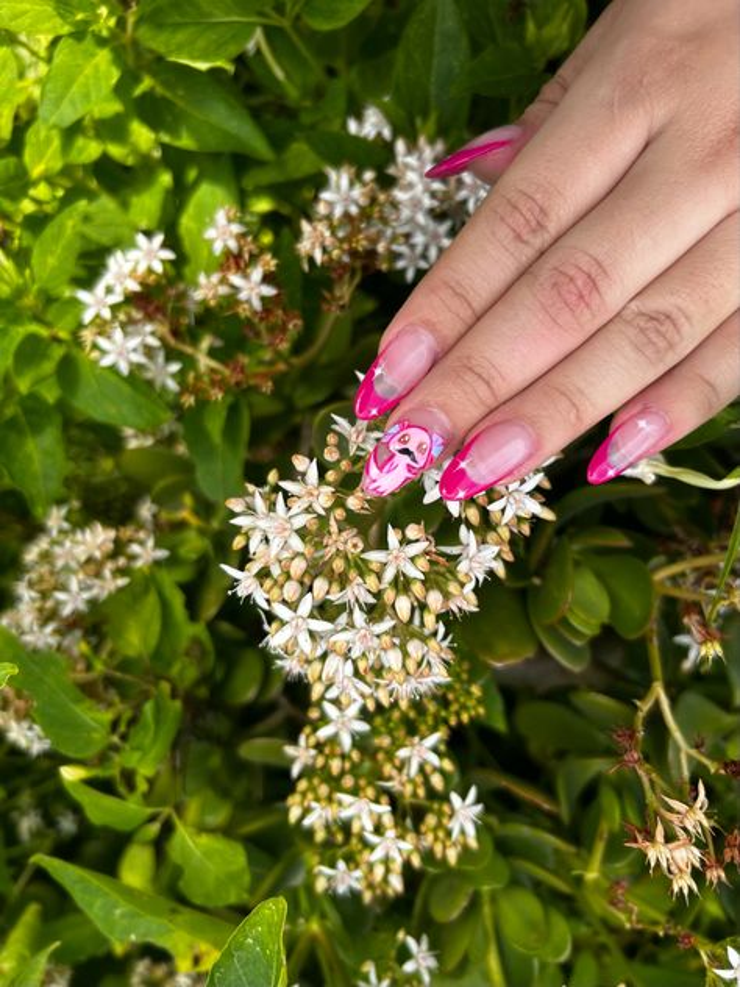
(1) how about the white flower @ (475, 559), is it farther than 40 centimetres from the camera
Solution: No
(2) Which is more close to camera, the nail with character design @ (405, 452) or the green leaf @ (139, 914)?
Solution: The nail with character design
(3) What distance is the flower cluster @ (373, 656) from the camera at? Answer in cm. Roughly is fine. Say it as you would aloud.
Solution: Twenty-eight centimetres
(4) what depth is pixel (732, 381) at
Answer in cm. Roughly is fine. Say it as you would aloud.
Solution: Twenty-eight centimetres
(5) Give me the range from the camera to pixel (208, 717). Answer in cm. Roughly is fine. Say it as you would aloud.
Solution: Thirty-six centimetres
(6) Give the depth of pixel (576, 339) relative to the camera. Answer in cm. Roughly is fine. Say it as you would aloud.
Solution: Twenty-seven centimetres
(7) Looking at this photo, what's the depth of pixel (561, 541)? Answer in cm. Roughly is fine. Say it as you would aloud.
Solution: Thirty-three centimetres
